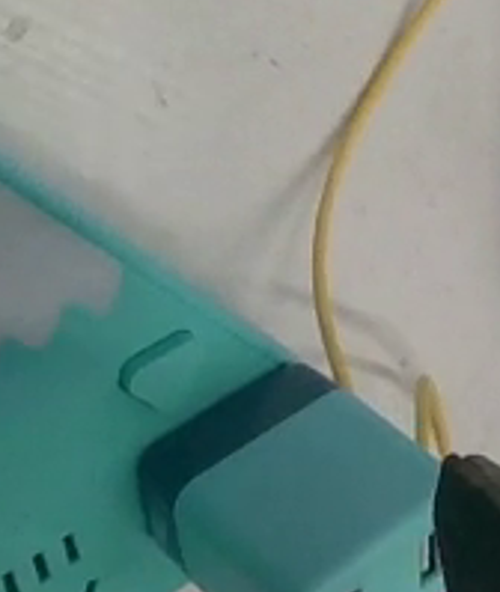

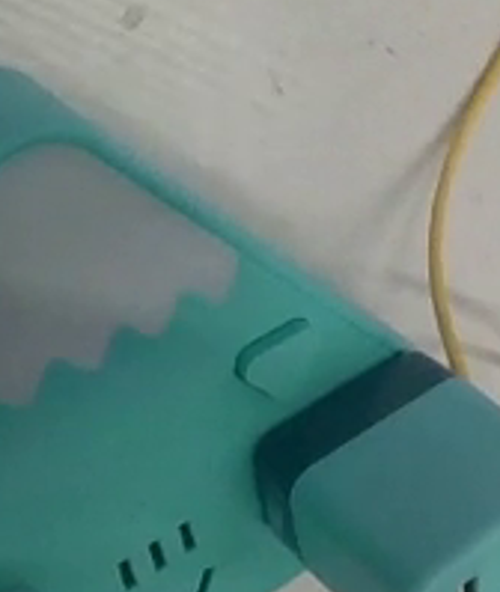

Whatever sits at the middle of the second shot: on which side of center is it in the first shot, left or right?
left
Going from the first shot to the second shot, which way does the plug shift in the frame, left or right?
right
